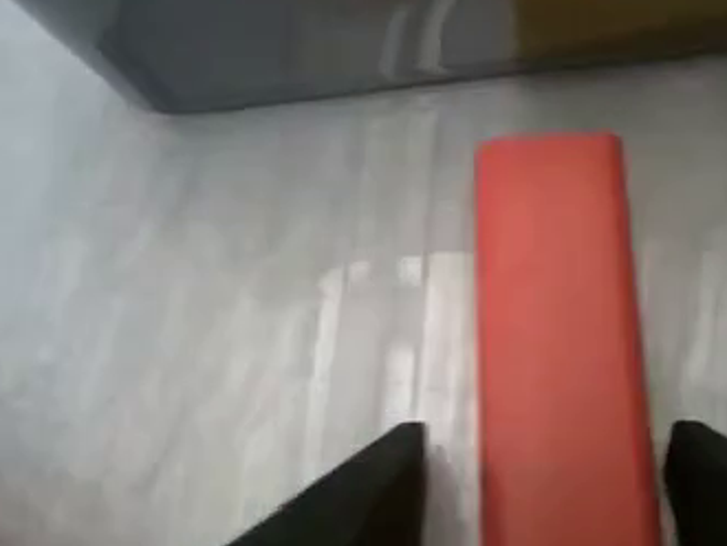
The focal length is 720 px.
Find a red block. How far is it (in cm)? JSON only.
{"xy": [567, 377], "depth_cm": 9.6}
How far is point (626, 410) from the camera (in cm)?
9.3
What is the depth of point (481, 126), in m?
0.121
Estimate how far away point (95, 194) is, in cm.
12.6
